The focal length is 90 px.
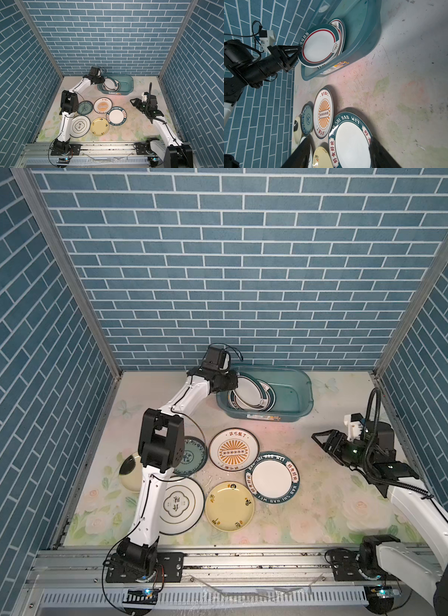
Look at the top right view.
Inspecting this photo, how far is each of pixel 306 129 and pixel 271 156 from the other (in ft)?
1.355

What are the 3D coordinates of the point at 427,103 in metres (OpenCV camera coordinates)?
(0.155, 0.031, 0.158)

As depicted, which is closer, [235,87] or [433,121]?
[433,121]

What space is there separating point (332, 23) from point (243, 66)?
0.330m

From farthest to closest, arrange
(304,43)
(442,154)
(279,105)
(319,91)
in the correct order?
1. (279,105)
2. (319,91)
3. (304,43)
4. (442,154)

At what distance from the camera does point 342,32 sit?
309mm

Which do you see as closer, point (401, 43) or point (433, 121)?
point (433, 121)

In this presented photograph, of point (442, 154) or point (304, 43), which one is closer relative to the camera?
point (442, 154)

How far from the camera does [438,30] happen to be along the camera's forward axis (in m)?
0.162

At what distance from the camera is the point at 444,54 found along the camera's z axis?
15.1 cm

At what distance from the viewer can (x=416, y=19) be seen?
0.187 meters

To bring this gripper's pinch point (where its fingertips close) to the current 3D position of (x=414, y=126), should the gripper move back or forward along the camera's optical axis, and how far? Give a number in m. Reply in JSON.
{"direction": "forward", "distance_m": 0.074}

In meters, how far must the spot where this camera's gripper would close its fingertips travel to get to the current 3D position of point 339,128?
0.231

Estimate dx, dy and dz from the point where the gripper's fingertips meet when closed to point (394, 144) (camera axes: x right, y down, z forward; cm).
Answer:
(11.6, 6.1, 9.3)

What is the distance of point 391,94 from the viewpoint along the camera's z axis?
0.204 m

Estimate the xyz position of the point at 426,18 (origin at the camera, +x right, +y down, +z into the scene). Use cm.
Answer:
(16.6, -11.2, 17.6)

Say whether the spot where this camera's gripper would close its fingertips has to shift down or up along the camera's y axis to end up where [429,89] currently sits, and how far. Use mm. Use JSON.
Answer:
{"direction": "up", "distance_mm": 44}

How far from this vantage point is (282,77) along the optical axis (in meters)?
0.825

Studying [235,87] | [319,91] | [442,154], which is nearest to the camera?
[442,154]

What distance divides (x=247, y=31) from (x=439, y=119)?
0.824m

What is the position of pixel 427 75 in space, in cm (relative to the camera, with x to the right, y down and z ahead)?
(15.9, -1.4, 16.4)

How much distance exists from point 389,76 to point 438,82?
0.256 feet

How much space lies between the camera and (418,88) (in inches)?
6.69

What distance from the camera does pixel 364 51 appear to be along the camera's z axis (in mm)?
243

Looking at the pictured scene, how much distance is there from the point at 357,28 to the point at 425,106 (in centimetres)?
26.1

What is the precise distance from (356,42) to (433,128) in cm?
18.8

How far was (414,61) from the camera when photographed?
0.180 metres
